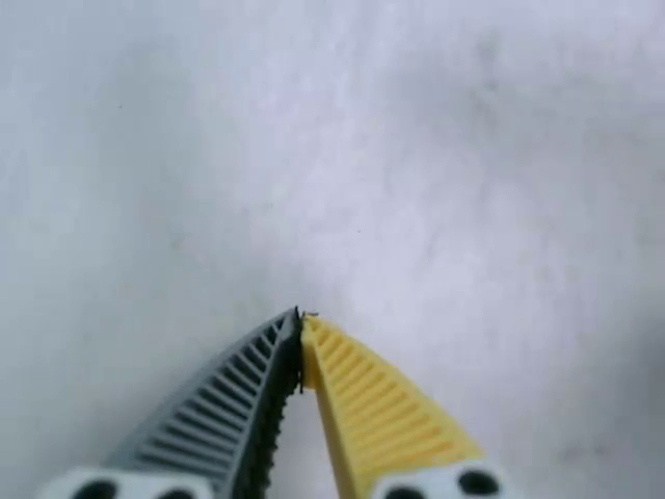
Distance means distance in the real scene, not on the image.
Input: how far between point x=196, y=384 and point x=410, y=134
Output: 10.2 centimetres
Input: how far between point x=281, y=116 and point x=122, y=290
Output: 7.8 centimetres
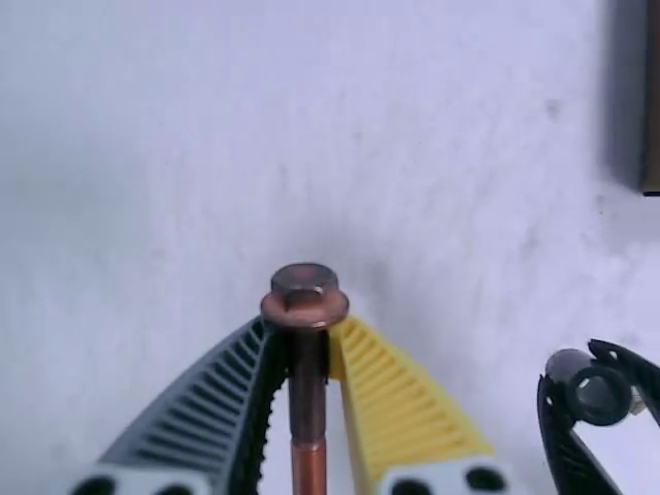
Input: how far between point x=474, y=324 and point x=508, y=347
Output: 2.5 centimetres
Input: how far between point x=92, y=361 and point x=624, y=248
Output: 31.5 centimetres
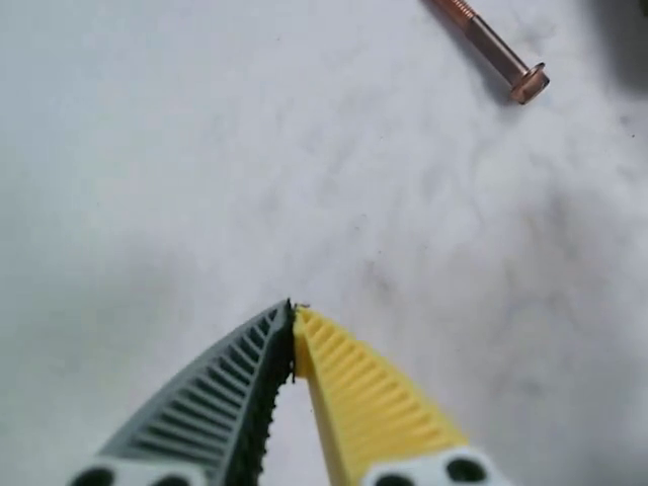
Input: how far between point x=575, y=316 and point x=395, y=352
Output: 8.5 centimetres
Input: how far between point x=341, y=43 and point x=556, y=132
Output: 11.1 centimetres
